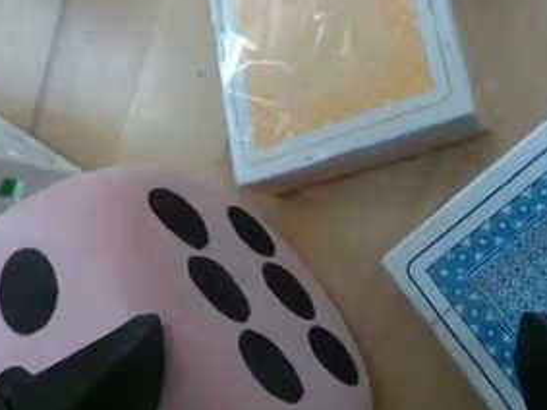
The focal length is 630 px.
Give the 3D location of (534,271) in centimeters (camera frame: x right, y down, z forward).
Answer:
(5.4, 1.4, 12.8)

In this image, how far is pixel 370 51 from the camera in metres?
0.15

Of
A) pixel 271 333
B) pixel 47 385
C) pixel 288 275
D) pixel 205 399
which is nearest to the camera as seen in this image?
pixel 47 385

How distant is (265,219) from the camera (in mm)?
183

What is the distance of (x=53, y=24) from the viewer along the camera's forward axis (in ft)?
0.79

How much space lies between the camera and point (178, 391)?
0.10 metres

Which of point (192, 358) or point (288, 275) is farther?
point (288, 275)

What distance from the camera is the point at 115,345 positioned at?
0.299 feet

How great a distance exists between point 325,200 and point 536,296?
0.07 meters

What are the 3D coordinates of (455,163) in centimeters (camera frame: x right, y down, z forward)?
(4.6, -1.0, 15.7)

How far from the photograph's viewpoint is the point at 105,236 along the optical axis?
11.3cm

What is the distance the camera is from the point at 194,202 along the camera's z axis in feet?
0.46

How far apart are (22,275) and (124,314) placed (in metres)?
0.02

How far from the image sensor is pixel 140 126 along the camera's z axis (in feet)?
0.69

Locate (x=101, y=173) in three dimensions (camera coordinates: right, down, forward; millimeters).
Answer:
(-34, -6, 127)

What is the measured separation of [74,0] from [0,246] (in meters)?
0.14

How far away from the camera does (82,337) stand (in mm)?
107

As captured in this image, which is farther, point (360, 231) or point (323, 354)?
point (360, 231)

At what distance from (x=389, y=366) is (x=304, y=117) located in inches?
2.65

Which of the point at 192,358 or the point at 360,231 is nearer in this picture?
the point at 192,358

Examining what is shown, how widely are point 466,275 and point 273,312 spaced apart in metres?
0.04

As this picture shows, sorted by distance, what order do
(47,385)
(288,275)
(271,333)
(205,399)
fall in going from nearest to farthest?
(47,385), (205,399), (271,333), (288,275)

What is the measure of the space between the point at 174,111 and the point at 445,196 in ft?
0.31
